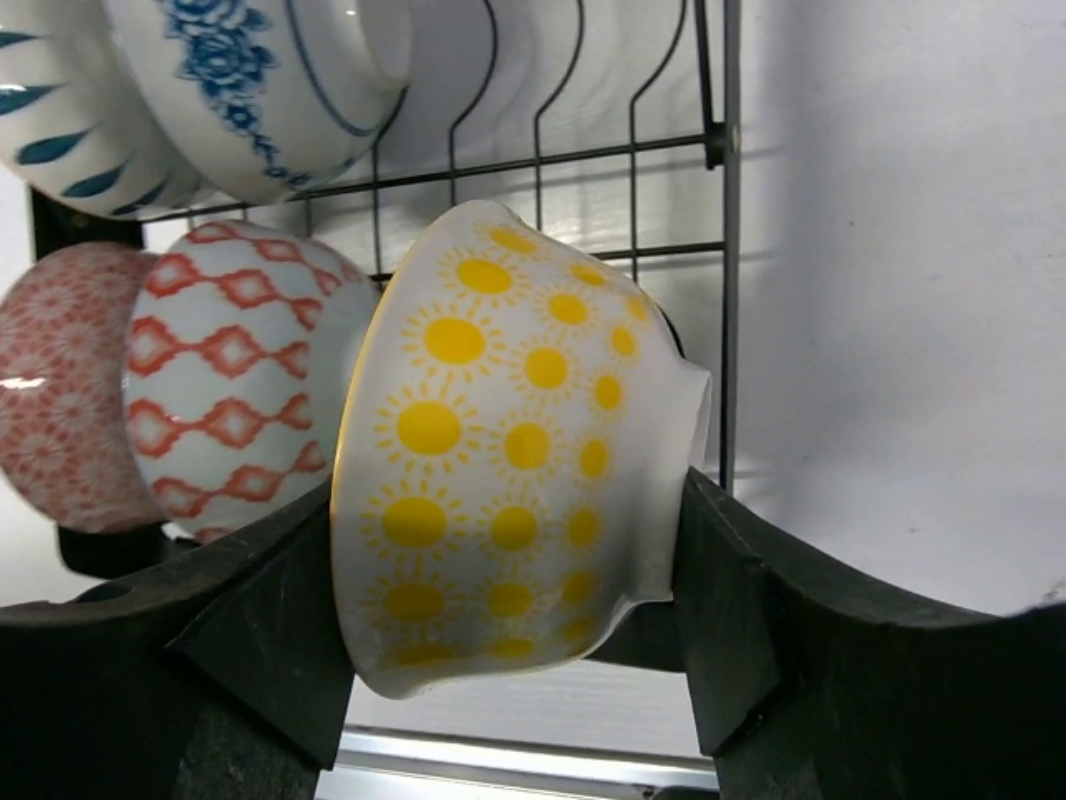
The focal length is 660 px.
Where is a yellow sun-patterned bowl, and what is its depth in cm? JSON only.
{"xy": [527, 415], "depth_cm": 11.3}
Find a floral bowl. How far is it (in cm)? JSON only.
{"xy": [272, 92], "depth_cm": 19.3}
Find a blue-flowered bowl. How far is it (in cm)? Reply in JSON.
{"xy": [84, 140], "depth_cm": 22.4}
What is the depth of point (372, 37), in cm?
20.5
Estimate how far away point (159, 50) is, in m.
0.18
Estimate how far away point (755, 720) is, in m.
0.08
